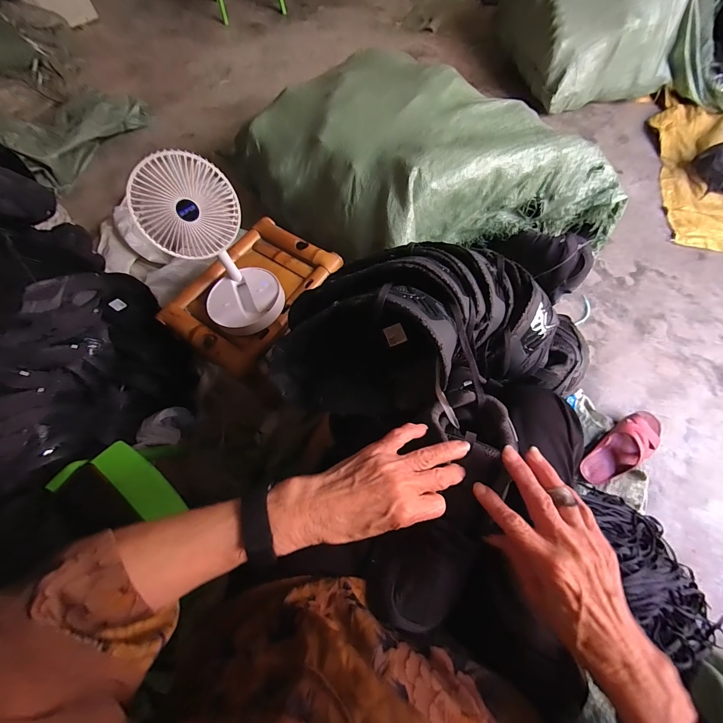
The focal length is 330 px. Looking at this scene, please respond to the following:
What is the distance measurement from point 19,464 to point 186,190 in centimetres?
59.6

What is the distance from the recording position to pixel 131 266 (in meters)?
1.155

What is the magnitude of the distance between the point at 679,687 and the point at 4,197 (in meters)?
1.195

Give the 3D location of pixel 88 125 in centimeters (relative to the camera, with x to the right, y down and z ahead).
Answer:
(-129.7, -112.1, 154.7)

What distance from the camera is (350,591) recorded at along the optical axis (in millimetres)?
319

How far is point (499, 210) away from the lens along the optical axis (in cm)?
82.7

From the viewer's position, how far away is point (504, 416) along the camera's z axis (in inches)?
14.16

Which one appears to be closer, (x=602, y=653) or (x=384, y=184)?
(x=602, y=653)

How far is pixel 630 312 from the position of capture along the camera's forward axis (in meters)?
0.989

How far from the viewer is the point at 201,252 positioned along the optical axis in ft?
1.956

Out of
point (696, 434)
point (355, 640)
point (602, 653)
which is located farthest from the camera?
point (696, 434)

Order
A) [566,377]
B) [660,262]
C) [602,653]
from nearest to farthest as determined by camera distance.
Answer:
[602,653] → [566,377] → [660,262]

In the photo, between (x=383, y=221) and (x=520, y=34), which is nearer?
(x=383, y=221)

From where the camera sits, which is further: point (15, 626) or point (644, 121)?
point (644, 121)

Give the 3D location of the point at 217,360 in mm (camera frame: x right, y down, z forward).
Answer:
(-309, -2, 700)

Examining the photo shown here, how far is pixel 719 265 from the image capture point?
3.455 ft

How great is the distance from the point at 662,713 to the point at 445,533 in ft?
0.577

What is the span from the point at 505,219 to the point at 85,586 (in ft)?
3.199

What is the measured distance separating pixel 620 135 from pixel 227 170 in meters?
1.619

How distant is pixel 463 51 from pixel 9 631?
2545 mm

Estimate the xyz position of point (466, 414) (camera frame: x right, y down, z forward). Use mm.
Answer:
(122, 62, 379)

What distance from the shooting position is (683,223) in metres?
1.133

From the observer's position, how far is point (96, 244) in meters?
1.123
